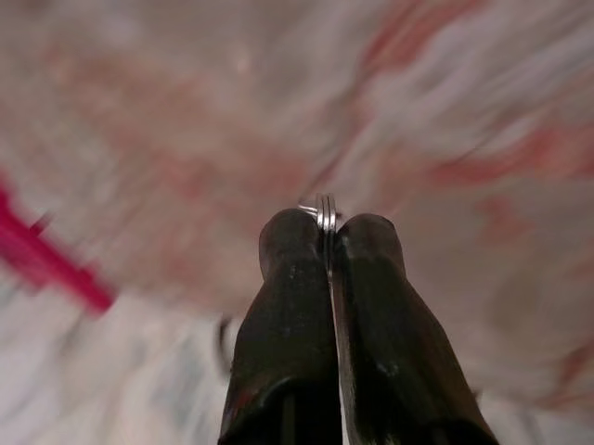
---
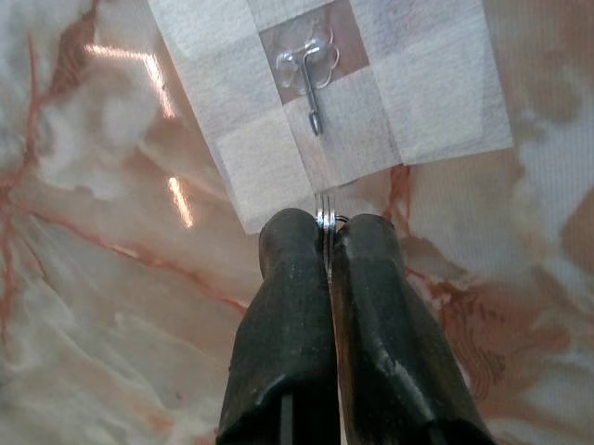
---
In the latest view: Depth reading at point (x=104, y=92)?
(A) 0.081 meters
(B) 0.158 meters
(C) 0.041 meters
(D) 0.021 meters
(B) 0.158 meters
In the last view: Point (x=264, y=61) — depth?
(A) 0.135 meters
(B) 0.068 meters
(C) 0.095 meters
(A) 0.135 meters
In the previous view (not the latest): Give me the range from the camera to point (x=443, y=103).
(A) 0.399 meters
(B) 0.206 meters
(B) 0.206 meters
